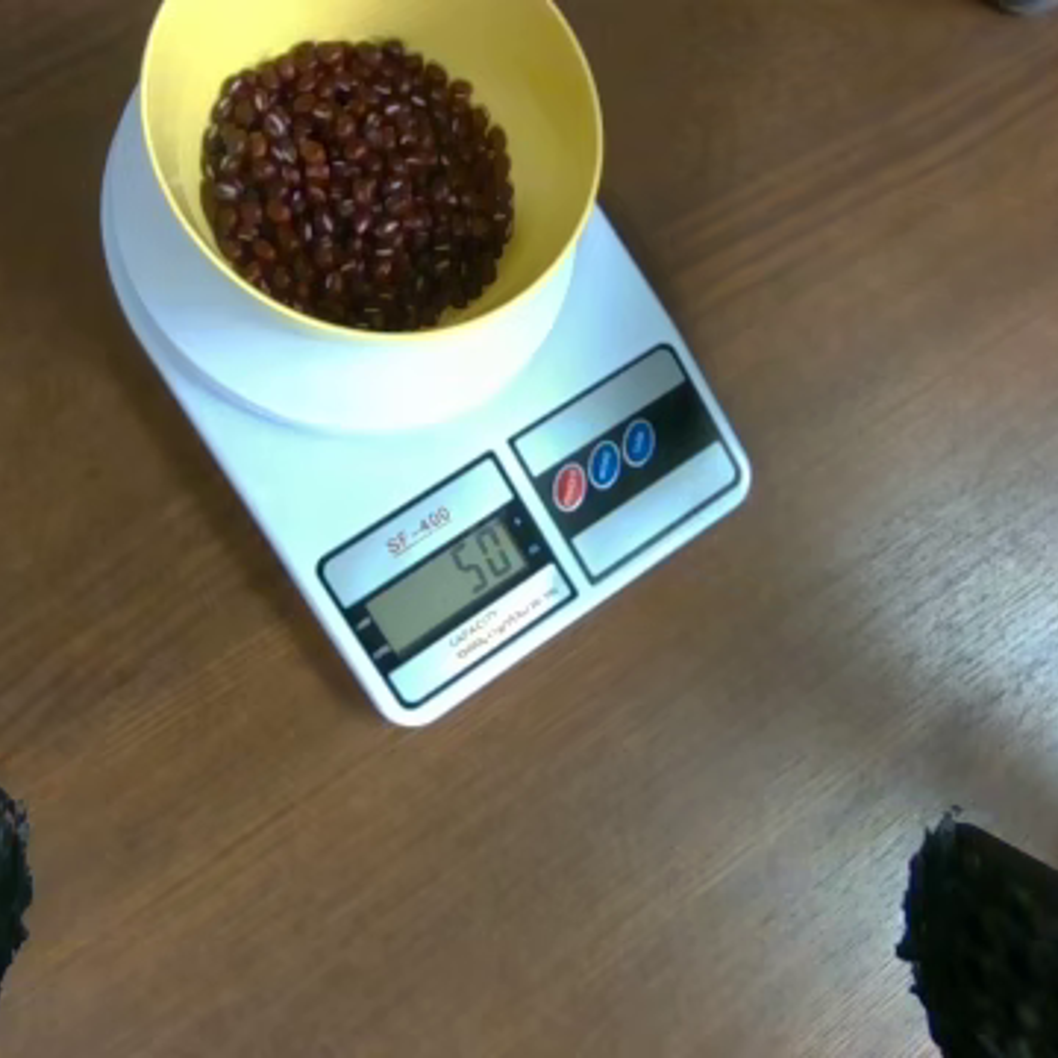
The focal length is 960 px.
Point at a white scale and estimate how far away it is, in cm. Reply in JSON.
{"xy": [465, 498], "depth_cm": 30.5}
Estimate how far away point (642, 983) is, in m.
0.323
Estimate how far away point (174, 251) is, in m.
0.274
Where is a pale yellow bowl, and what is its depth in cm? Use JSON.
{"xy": [504, 48], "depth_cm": 27.8}
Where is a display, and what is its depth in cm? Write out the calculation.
Location: (477, 559)
Edges: (379, 630), (513, 539)
Apparent size = sqrt((513 - 379)^2 + (630 - 539)^2) = 162 px
Real size ≈ 5.2 cm
Depth = focal length * real size / apparent size = 960 * 5.2 / 162 = 30.8 cm
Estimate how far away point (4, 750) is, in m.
0.288
